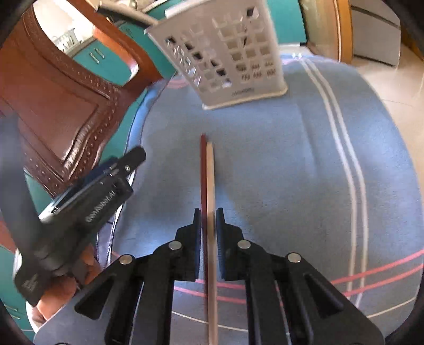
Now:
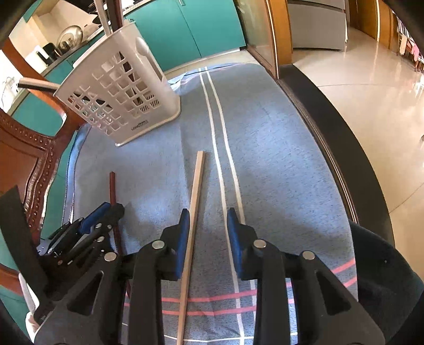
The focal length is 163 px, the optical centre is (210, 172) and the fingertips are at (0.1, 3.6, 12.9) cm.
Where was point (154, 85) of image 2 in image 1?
[275, 53]
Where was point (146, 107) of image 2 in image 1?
[260, 74]
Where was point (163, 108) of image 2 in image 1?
[276, 80]
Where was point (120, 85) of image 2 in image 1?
[242, 42]
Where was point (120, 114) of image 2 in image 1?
[226, 73]
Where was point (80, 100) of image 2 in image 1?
[182, 44]
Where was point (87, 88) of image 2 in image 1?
[198, 33]
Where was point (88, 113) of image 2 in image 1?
[188, 62]
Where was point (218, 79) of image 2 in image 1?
[323, 69]
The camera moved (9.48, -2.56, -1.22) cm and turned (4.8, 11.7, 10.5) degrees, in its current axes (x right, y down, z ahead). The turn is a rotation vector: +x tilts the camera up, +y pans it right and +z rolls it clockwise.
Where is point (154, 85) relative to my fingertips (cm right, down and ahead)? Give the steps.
Same point in image 1: (275, 53)
Lens distortion: too large to triangulate
Depth ≈ 18.2 cm
Right of the camera ≈ -7.3 cm
Down from the camera ≈ -11.4 cm
Offset = (right, down, depth) - fingertips = (-7.3, -11.4, 18.2) - (0.1, 3.6, 12.9) = (-7.4, -15.0, 5.3) cm
Would the fingertips close on that exact spot? no
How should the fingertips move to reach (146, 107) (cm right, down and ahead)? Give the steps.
Same point in image 1: (260, 74)
Lens distortion: too large to triangulate
Depth ≈ 20.9 cm
Right of the camera ≈ -9.2 cm
Down from the camera ≈ -9.2 cm
Offset = (right, down, depth) - fingertips = (-9.2, -9.2, 20.9) - (0.1, 3.6, 12.9) = (-9.3, -12.8, 8.0) cm
Would the fingertips close on that exact spot? no
